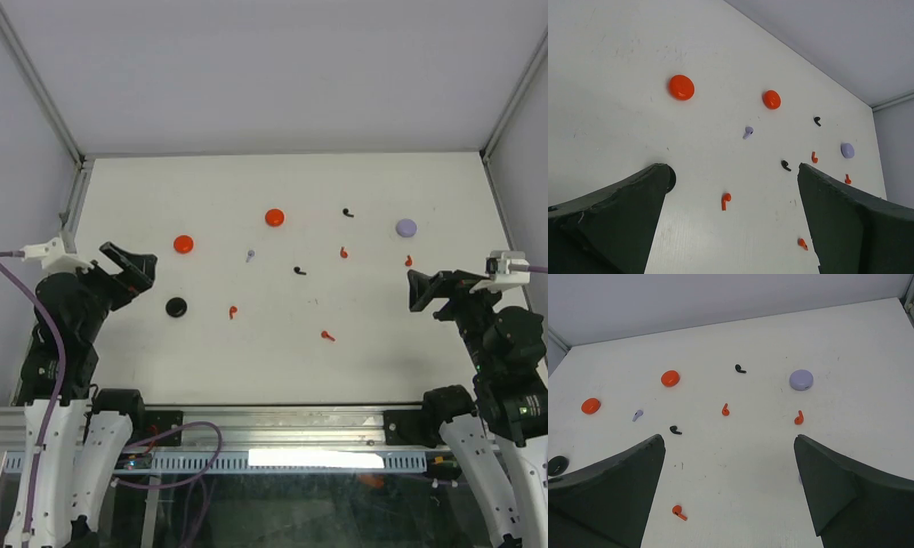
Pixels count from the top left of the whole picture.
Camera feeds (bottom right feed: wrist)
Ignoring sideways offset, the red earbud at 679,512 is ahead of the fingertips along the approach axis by 3.1 cm.
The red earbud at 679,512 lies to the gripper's left.
